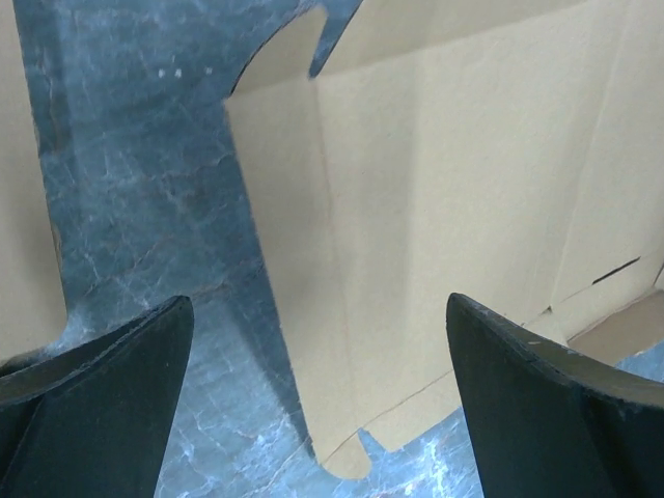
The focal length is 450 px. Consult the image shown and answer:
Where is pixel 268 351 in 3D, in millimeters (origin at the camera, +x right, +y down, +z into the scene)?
(-32, 52, 225)

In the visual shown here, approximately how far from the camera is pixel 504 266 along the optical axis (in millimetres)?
251

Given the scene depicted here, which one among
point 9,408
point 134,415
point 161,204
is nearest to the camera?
point 9,408

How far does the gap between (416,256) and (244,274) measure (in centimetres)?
8.3

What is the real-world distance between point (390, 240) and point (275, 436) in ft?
0.39

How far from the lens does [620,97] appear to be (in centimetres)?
23.1

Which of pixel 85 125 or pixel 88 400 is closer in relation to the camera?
pixel 88 400

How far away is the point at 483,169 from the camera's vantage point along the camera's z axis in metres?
0.20

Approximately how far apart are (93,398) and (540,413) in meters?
0.09

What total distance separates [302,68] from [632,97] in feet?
0.62

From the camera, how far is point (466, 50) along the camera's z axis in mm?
169

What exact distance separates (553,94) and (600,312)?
0.21 m

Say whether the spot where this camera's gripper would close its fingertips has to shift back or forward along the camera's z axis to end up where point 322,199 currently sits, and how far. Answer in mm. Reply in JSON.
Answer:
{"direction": "forward", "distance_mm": 21}

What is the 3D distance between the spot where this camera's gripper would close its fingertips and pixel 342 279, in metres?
0.05

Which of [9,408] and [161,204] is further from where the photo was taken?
[161,204]

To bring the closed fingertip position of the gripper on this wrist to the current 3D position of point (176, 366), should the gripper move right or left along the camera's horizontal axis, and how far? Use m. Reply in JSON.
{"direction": "left", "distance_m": 0.041}

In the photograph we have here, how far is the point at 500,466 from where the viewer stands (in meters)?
0.10

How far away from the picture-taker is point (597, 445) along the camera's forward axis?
68 millimetres

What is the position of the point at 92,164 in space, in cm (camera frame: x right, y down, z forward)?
(-10.1, -3.6, 18.6)

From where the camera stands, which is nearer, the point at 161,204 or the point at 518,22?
the point at 518,22

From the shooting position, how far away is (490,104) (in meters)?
0.19

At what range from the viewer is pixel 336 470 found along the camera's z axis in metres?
0.25

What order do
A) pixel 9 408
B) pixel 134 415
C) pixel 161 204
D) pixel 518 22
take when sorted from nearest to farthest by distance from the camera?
1. pixel 9 408
2. pixel 134 415
3. pixel 518 22
4. pixel 161 204

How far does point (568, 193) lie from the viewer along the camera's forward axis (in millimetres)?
252

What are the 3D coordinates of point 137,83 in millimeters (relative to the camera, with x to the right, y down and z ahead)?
(-85, -72, 192)

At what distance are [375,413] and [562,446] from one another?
18.3cm

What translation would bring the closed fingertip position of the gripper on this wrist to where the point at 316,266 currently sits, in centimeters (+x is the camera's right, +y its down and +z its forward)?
(-0.1, -1.2, 3.4)
